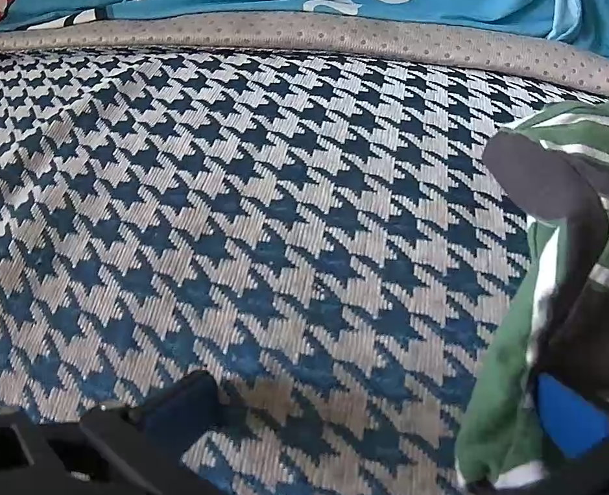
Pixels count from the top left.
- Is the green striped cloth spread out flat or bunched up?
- The green striped cloth is bunched up.
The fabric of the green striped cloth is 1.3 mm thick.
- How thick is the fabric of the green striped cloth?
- The fabric of the green striped cloth is 1.3 mm thick.
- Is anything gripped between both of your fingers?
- No, your fingers are apart with nothing gripped between them, though the right one is by the green striped cloth.
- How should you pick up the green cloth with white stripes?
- Pinch a raised fold and lift gently.
- Need the closer of the point at (171, 238) and the point at (408, 142) to the camera.
- the point at (171, 238)
